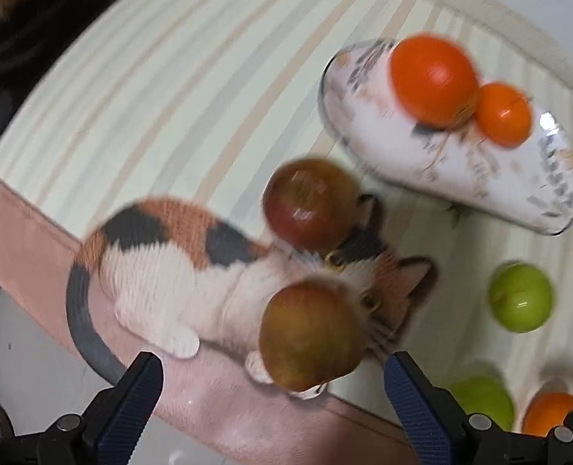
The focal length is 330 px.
In this image, the depth of the apple at pixel (312,333) is roughly 169 mm.
Between the surface at (246,279) and the apple at pixel (312,333), the distance is 80 mm.
The surface at (528,355) has a depth from the camera of 213 mm.
Relative to the camera, the surface at (517,402) sits at a depth of 202 mm.
The surface at (100,420) is at a depth of 65 mm.
Of the two, the surface at (515,300) and the surface at (389,72), the farther is the surface at (389,72).
The surface at (246,279) is at a depth of 233 mm.
Relative to the camera, the surface at (245,200) sits at a depth of 250 mm.
